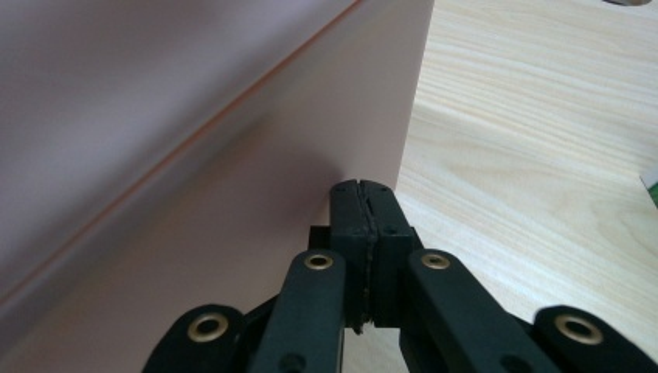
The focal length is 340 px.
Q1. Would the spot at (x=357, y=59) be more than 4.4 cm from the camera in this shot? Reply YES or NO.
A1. YES

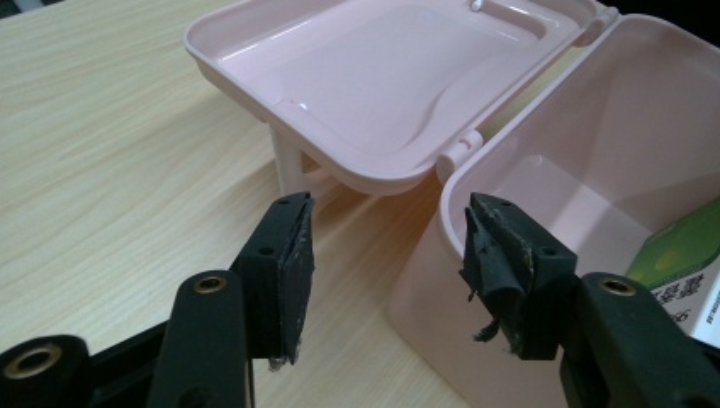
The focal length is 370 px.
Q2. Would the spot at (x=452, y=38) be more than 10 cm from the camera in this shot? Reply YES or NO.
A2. YES

